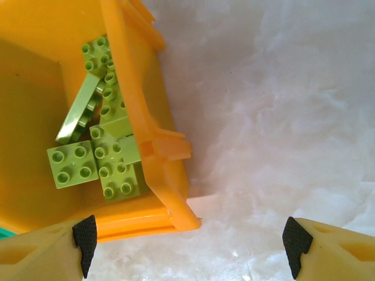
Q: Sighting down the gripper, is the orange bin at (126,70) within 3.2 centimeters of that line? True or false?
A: False.
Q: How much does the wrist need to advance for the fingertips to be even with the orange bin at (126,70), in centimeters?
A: 5.3
